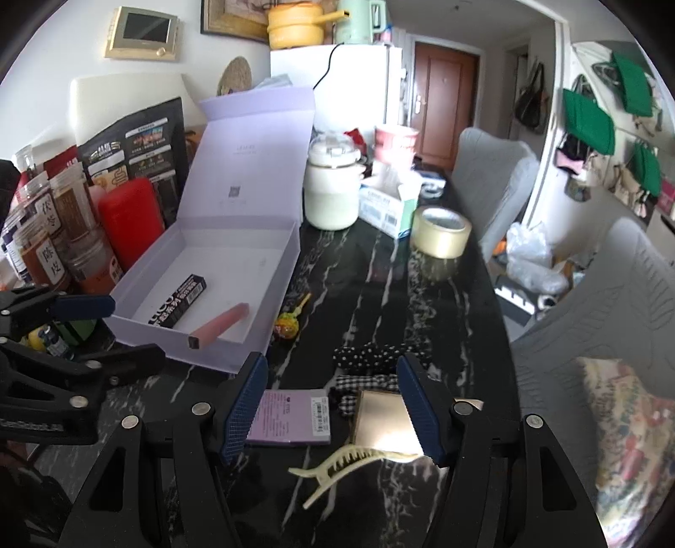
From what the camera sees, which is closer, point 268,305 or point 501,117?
point 268,305

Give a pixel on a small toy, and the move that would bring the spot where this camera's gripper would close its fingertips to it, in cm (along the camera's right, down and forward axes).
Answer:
(287, 325), offset (-4.8, 0.3, 13.8)

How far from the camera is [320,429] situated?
19.1cm

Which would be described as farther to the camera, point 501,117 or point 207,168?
point 501,117

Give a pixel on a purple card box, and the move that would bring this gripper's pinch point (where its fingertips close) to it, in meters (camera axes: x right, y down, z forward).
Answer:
[291,417], offset (-0.036, 0.074, 0.069)

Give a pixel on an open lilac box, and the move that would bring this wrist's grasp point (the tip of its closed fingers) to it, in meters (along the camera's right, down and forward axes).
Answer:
(270, 304), offset (-0.067, -0.019, 0.143)

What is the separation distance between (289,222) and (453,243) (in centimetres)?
26.0

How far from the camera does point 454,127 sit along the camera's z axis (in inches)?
114.44

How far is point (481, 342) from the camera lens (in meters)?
0.275

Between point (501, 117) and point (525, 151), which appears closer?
point (525, 151)

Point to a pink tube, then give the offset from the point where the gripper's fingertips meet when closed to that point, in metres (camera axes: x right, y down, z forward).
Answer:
(220, 325), offset (-0.100, -0.004, 0.083)

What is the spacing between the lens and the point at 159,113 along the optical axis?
0.989ft

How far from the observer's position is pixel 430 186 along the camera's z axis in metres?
0.628

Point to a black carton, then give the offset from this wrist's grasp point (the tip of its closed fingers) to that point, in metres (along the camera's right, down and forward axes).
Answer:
(182, 304), offset (-0.193, -0.016, 0.162)

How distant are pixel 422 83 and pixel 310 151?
12.027ft

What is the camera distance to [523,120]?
4.078 ft

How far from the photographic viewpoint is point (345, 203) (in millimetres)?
417

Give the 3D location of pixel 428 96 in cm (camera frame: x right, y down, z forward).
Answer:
(134.4, -267.6, 271.1)

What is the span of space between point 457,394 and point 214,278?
1.139ft

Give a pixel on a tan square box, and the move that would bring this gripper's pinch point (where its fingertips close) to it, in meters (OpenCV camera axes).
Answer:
[380,417], offset (0.033, 0.057, 0.039)

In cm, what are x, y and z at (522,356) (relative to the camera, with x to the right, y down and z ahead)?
(34.6, 12.5, 36.7)

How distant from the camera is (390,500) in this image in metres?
0.154

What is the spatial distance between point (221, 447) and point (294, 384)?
0.609 feet
